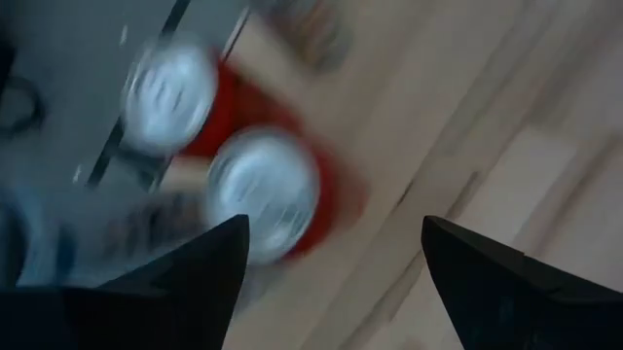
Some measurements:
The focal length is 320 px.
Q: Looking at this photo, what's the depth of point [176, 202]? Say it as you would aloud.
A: Twenty-three centimetres
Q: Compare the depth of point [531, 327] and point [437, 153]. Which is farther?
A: Point [437, 153]
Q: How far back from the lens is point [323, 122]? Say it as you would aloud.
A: Twenty-six centimetres
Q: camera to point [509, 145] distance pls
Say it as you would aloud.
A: Twenty-six centimetres
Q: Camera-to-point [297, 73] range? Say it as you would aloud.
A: Twenty-seven centimetres
